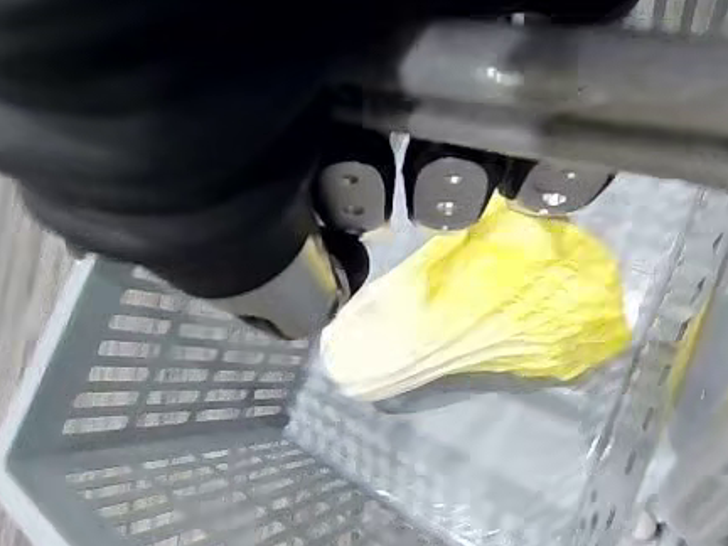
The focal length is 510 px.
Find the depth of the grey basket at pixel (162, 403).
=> 0.310 m.
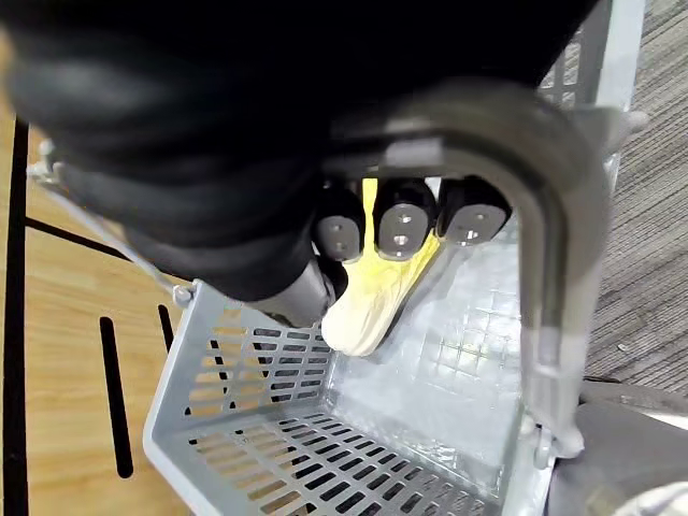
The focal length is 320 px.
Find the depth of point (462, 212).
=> 0.083 m.
